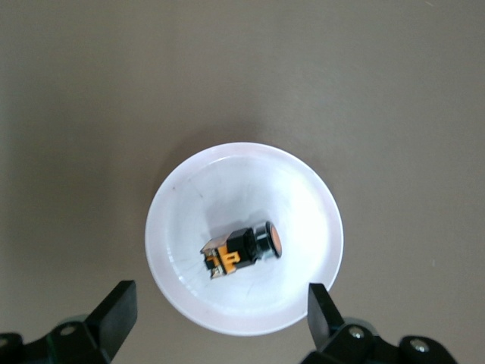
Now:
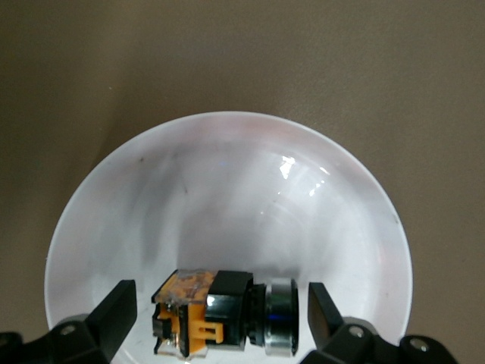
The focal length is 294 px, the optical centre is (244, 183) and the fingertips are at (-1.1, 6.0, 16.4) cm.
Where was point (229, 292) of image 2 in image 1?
[236, 237]
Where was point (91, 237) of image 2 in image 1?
[162, 236]
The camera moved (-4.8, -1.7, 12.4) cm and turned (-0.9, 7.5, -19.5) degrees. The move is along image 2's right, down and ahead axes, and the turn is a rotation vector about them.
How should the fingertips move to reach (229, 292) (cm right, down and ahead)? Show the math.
Match in image 1: (236, 237)
Lens distortion: small
Without the rotation = (236, 237) rotated by (0.9, -7.5, 19.5) degrees = (181, 221)
Parallax in y = 221 − 292 = -71 px
Pixels from centre = 221 − 183 = 38 px
Depth = (focal length × move down − pixels from centre × move ahead) ÷ parallax = (294 × (-1.7) − 38 × 12.4) ÷ (-71) = (-499.8 − 471.2) ÷ (-71) = -971 ÷ (-71) = 13.7 cm
Right of the camera = (x − centre x) × depth ÷ focal length = (229 − 244) × 13.7 ÷ 294 = -0.7 cm
Down from the camera = (y − centre y) × depth ÷ focal length = (292 − 183) × 13.7 ÷ 294 = 5.1 cm
Offset = (right, down, depth) − fingertips = (-0.7, 5.1, 13.7) − (-1.1, 6.0, 16.4) = (0.4, -0.9, -2.7) cm
Between the fingers? maybe
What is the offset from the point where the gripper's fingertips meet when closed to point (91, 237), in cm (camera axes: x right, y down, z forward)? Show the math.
Match in image 1: (162, 236)
Lens distortion: small
Without the rotation = (162, 236) rotated by (0.9, -7.5, 19.5) degrees = (106, 195)
Parallax in y = 195 − 237 = -42 px
Pixels from centre = 195 − 183 = 12 px
Depth = (focal length × move down − pixels from centre × move ahead) ÷ parallax = (294 × (-1.7) − 12 × 12.4) ÷ (-42) = (-499.8 − 148.8) ÷ (-42) = -648.6 ÷ (-42) = 15.4 cm
Right of the camera = (x − centre x) × depth ÷ focal length = (91 − 244) × 15.4 ÷ 294 = -8.0 cm
Down from the camera = (y − centre y) × depth ÷ focal length = (237 − 183) × 15.4 ÷ 294 = 2.8 cm
Offset = (right, down, depth) − fingertips = (-8.0, 2.8, 15.4) − (-1.1, 6.0, 16.4) = (-6.9, -3.2, -1.0) cm
Between the fingers? no
